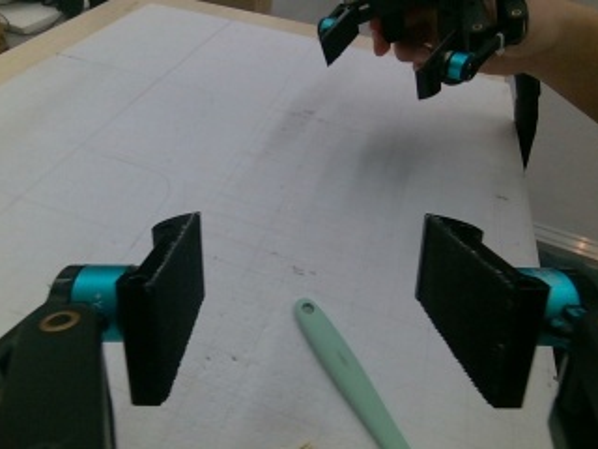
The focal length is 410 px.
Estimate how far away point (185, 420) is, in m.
0.20
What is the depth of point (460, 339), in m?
0.09
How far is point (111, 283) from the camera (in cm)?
7.7
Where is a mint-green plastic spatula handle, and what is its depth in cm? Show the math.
Location: (342, 367)
Edge pixels: (337, 385), (362, 368)
Span in pixels = √((362 − 337)² + (385 − 368)²) = 30 px
Real span ≈ 1.7 cm
Distance = focal length × real span / span in pixels = 410 × 1.7 / 30 = 23.2 cm
